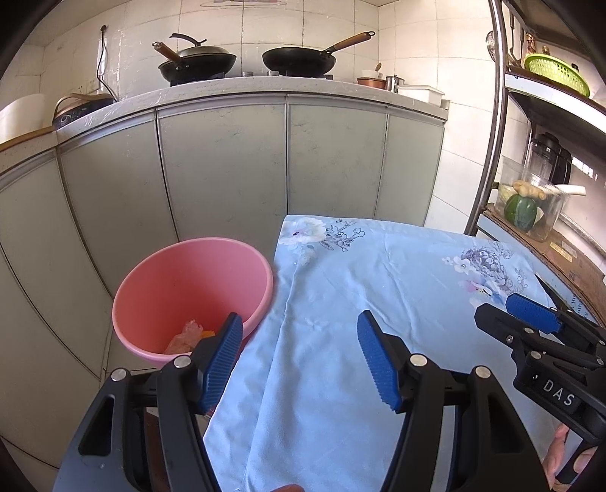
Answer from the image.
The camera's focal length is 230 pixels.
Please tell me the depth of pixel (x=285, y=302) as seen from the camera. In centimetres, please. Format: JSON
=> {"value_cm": 26.1}
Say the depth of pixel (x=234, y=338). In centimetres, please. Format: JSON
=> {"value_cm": 10.3}
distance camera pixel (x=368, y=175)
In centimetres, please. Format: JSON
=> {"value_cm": 85.0}
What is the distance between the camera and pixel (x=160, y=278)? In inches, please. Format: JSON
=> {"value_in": 12.9}
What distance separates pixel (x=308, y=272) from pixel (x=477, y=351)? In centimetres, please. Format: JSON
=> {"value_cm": 24.5}
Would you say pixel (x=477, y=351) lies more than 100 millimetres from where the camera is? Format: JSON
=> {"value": true}
